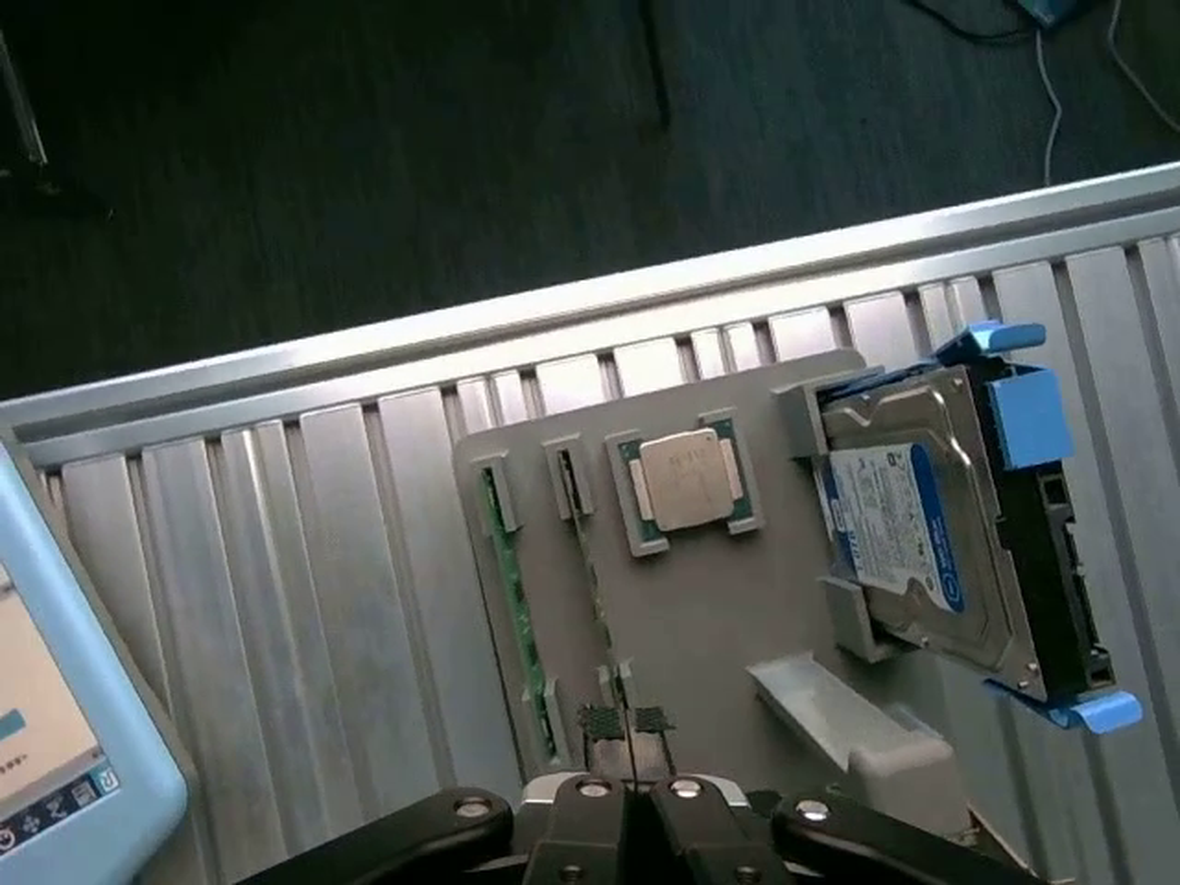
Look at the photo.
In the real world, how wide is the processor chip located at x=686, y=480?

About 47 mm.

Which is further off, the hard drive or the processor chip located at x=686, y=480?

The processor chip.

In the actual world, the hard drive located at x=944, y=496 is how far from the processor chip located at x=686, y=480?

About 127 mm.

